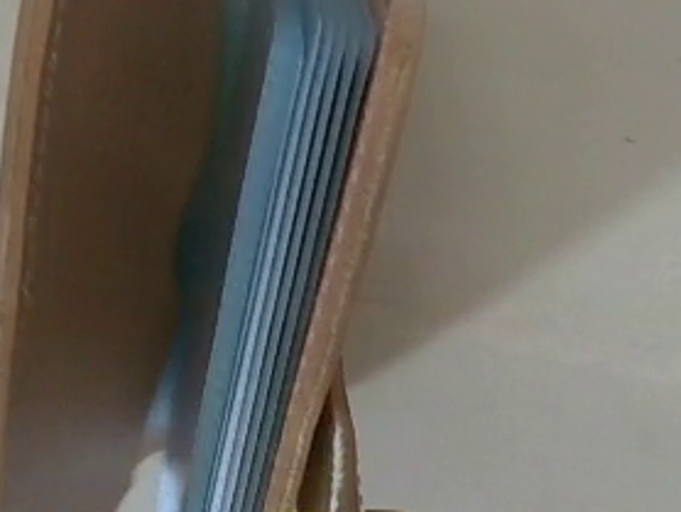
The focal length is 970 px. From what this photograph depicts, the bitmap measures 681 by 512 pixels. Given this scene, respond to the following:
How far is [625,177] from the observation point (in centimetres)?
15.3

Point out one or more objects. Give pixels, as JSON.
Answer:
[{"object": "holder", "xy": [89, 246]}, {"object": "thin tan strap", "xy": [341, 466]}]

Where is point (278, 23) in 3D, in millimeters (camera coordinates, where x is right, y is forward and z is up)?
(-9, 141, 34)

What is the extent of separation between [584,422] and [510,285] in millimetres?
28

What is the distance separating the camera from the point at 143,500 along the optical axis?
0.645 feet

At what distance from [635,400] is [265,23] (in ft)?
0.292

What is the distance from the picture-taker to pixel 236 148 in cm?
15.0

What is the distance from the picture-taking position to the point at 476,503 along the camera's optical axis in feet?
0.594

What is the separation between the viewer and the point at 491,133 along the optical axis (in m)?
0.156

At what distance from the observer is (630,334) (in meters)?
0.162

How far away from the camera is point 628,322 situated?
162mm

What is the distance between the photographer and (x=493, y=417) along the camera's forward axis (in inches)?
6.85

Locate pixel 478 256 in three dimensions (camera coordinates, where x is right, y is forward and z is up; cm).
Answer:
(2.3, 16.4, 0.0)

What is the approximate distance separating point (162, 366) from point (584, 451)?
7.6 cm

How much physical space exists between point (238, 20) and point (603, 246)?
69 millimetres
